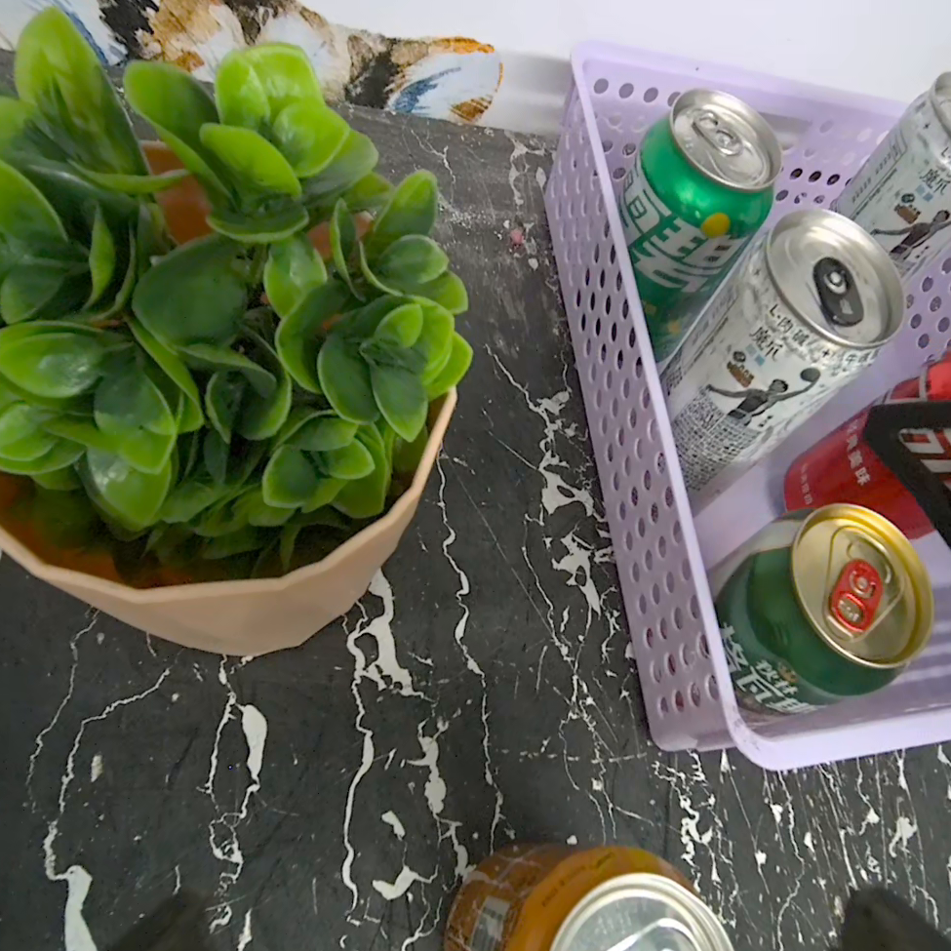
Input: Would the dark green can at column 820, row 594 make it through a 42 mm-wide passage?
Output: No.
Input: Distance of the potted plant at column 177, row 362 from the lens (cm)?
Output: 15.0
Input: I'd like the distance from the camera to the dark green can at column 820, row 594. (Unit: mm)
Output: 217
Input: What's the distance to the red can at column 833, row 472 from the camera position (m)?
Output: 0.327
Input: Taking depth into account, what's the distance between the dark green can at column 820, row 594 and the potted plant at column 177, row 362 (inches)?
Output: 7.7
